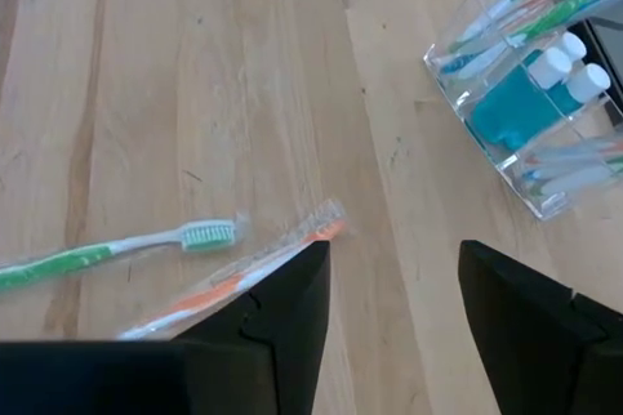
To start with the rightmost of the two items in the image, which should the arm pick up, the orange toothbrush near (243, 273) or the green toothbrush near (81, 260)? The orange toothbrush
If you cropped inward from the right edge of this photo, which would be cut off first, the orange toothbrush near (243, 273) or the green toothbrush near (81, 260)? The orange toothbrush
